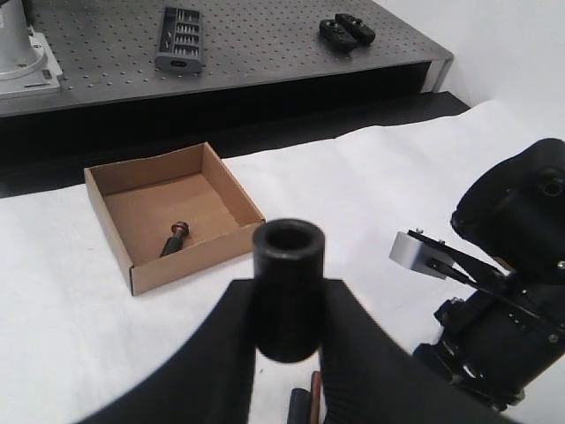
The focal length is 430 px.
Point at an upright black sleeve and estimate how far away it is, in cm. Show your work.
Pixel: (289, 296)
Opposite edges: (282, 362), (292, 218)
Size in pixels = sqrt((292 - 282)^2 + (362 - 218)^2) = 144 px
True size: about 3.7 cm
Distance = focal length * true size / size in pixels = 430 * 3.7 / 144 = 11.0 cm
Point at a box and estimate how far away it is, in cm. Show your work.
Pixel: (190, 261)
Opposite edges: (109, 233), (239, 183)
Size in pixels = sqrt((239 - 109)^2 + (233 - 183)^2) = 139 px
True size: about 15.2 cm
Distance = focal length * true size / size in pixels = 430 * 15.2 / 139 = 47.0 cm
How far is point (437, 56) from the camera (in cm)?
87.5
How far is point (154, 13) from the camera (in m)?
0.776
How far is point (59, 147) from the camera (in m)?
0.570
